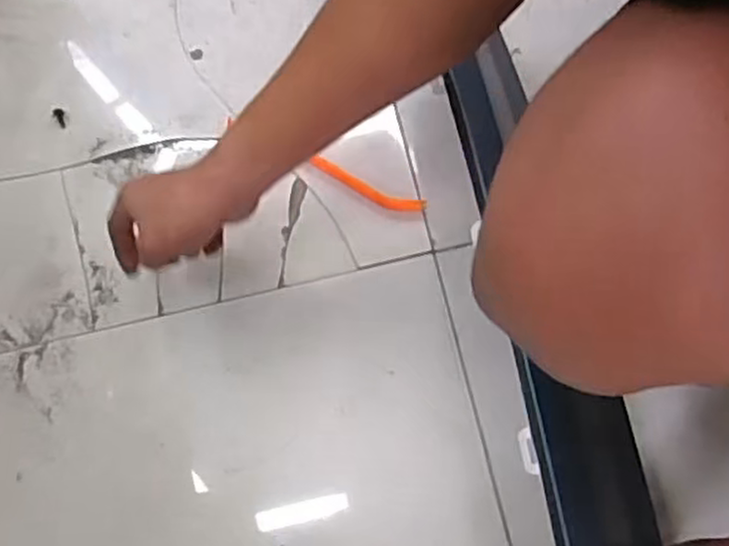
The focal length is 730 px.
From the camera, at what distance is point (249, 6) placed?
2.384 feet

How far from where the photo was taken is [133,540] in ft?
1.94

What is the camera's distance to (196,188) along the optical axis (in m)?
0.50

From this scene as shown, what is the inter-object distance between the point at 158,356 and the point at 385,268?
0.687 ft

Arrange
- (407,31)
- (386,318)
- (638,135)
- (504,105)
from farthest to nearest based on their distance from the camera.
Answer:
1. (386,318)
2. (504,105)
3. (407,31)
4. (638,135)

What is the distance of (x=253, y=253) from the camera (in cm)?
64.9

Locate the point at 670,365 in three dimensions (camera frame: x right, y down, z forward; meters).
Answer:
(0.092, 0.028, 0.214)

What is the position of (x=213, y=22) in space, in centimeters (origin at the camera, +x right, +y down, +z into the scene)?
(-14.8, -24.6, 72.2)

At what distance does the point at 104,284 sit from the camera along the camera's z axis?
653 millimetres

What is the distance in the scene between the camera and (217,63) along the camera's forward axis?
2.334 ft

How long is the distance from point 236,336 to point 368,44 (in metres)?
0.30

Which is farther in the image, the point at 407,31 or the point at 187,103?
the point at 187,103

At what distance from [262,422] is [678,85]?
465mm

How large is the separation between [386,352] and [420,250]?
0.09 m

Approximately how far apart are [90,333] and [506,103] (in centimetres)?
40.0

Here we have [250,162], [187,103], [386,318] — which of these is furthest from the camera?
[187,103]

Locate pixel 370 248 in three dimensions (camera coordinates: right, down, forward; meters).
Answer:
(0.006, -0.022, 0.643)

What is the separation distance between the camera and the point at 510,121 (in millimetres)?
554

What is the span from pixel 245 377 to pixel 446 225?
0.22 meters

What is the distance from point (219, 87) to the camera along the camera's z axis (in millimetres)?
701

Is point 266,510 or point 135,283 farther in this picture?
point 135,283

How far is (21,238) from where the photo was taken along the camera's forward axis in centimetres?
67.1

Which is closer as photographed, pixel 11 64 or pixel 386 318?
pixel 386 318
